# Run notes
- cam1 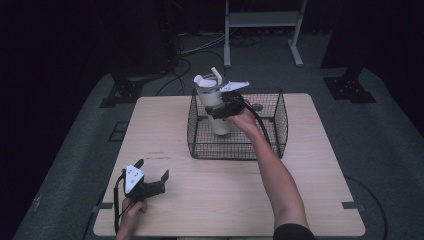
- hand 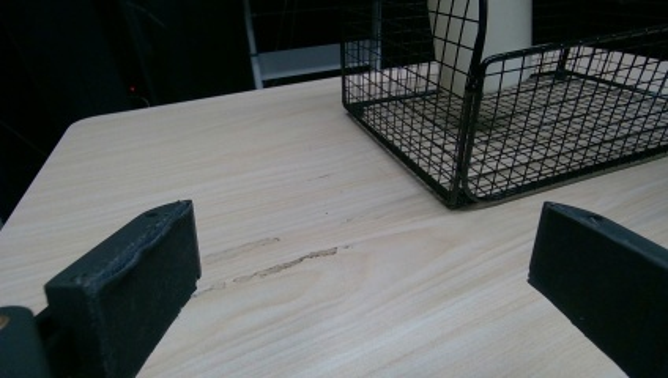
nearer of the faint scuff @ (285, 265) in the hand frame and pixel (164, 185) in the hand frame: faint scuff @ (285, 265) in the hand frame
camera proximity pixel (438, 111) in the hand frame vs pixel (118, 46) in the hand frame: pixel (438, 111) in the hand frame
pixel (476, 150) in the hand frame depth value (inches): 12.0
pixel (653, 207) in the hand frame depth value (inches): 9.0
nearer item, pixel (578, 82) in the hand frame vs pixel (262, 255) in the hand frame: pixel (262, 255) in the hand frame
